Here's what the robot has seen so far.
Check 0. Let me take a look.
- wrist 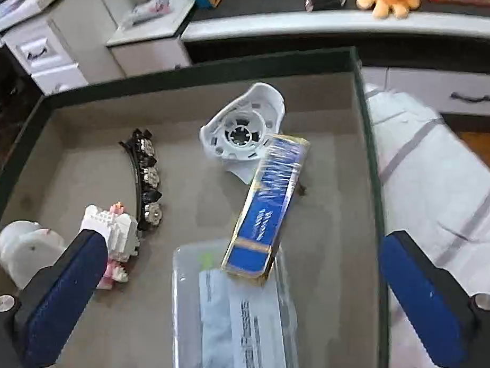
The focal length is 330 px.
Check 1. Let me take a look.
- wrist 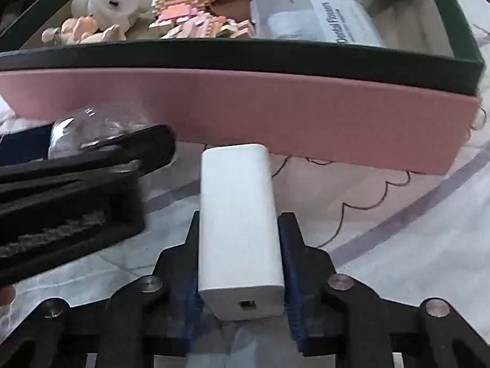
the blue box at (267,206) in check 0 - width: 2.1cm
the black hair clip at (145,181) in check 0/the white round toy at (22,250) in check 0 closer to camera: the white round toy
